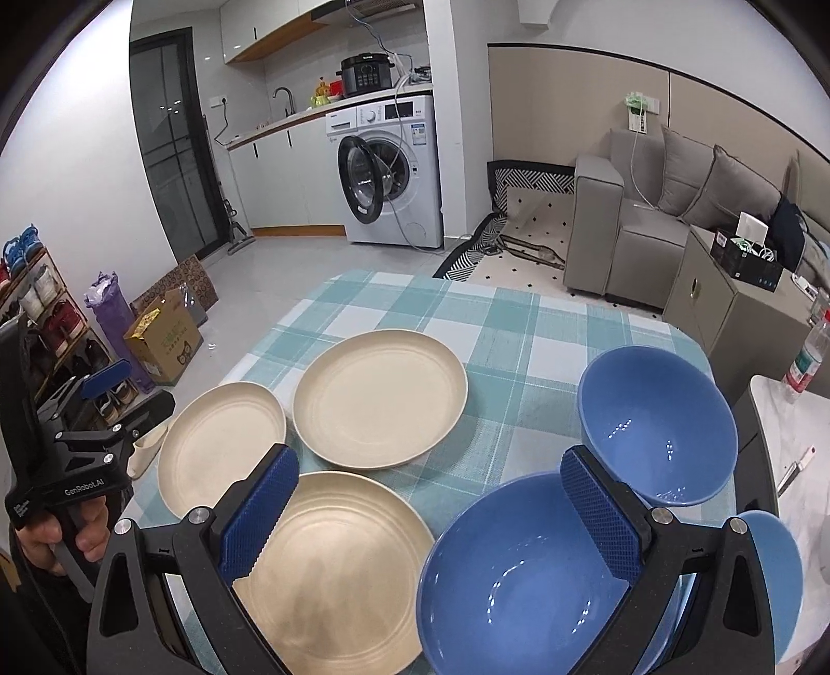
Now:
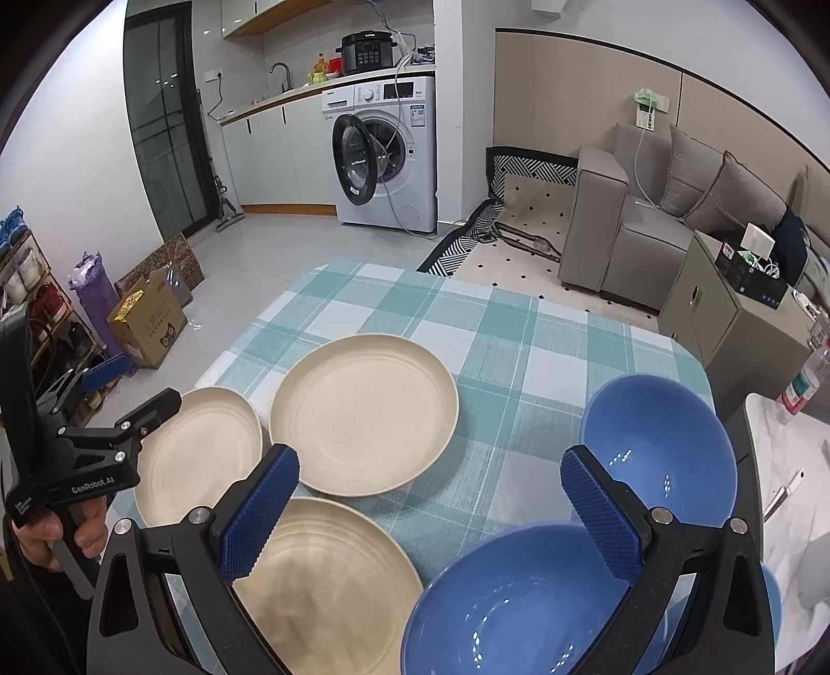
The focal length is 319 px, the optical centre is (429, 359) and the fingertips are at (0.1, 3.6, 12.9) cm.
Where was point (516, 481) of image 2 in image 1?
[525, 453]
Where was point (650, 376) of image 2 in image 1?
[644, 347]
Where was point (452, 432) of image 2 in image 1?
[461, 411]
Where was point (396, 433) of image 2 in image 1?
[411, 415]
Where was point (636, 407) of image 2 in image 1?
[632, 377]
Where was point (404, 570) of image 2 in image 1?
[422, 537]
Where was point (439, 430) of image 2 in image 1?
[450, 410]
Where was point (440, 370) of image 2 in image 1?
[450, 358]
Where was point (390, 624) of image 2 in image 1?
[407, 592]
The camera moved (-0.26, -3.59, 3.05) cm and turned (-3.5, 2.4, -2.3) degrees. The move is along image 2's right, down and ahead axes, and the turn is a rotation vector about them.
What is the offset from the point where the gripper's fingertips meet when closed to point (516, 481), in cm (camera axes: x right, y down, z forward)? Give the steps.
Match in image 1: (525, 453)
Lens distortion: too large to triangulate
Depth by eye ~ 27.6 cm
Right of the camera ~ 8.1 cm
Down from the camera ~ 11.4 cm
From the fingertips = (right, down, depth) - fingertips = (8.1, 11.4, 27.6) - (0.1, 3.6, 12.9) = (8.0, 7.8, 14.7) cm
Between the fingers? no
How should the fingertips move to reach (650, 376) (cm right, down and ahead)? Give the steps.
Match in image 1: (644, 347)
Lens distortion: too large to triangulate
Depth by eye ~ 24.4 cm
Right of the camera ~ 20.5 cm
Down from the camera ~ 1.6 cm
From the fingertips = (right, down, depth) - fingertips = (20.5, 1.6, 24.4) - (0.1, 3.6, 12.9) = (20.4, -2.0, 11.5) cm
Between the fingers? no
